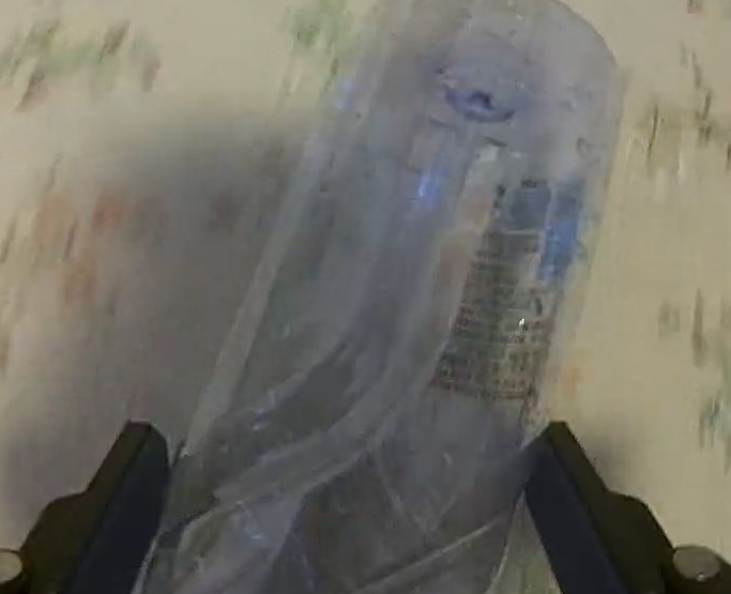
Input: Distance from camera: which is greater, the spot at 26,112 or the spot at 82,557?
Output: spot at 26,112
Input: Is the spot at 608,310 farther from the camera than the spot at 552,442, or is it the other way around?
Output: spot at 608,310
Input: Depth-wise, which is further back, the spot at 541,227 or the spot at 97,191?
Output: spot at 97,191
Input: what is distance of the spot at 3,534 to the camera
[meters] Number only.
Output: 0.125
